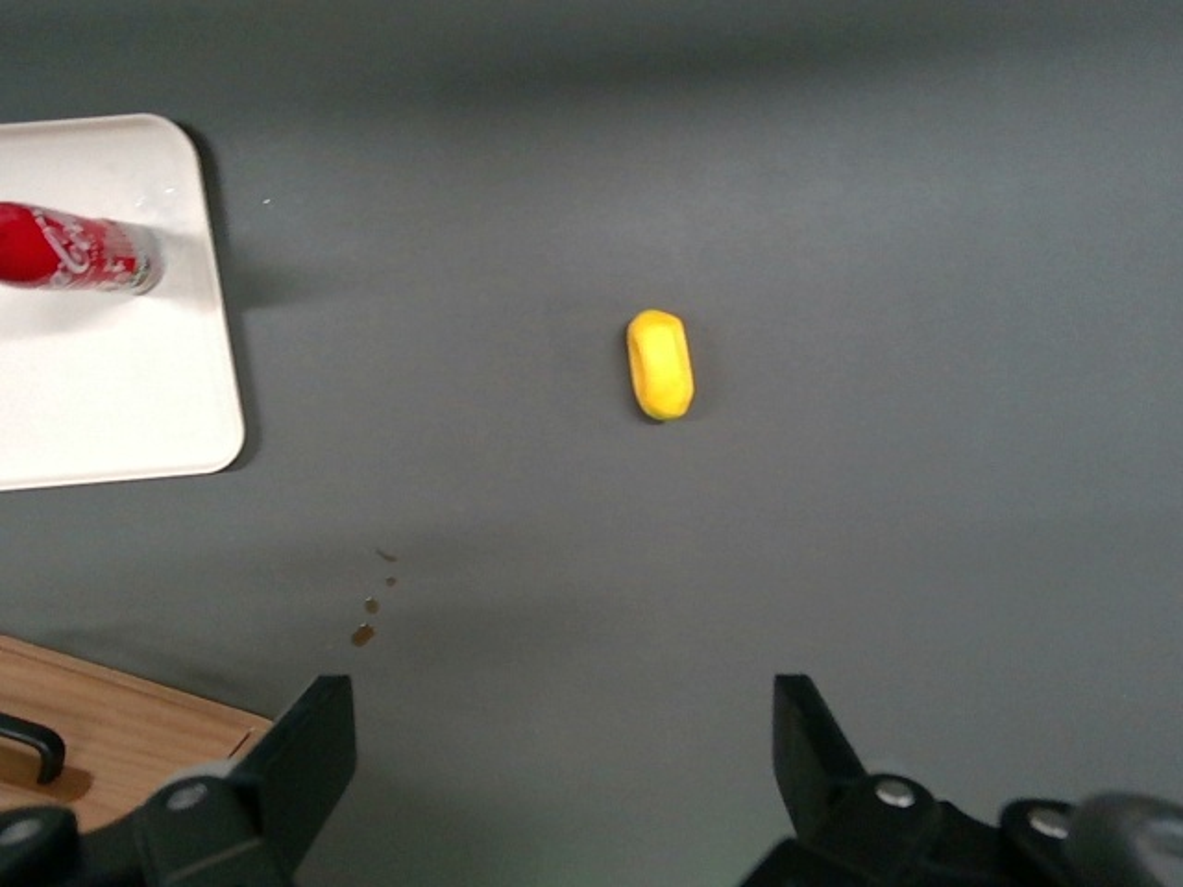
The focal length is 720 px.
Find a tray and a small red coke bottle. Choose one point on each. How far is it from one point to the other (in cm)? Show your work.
Tray: pixel (117, 379), depth ≈ 55.1 cm
Small red coke bottle: pixel (50, 250), depth ≈ 43.0 cm
Offset across the image ≈ 8.0 cm
Depth offset = 55.1 - 43.0 = 12.1 cm
Distance = sqrt(offset across the image^2 + depth offset^2) = sqrt(8.0^2 + 12.1^2) = 14.5 cm
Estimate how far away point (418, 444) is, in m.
0.567
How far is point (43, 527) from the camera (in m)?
0.572
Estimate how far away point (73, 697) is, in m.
0.549
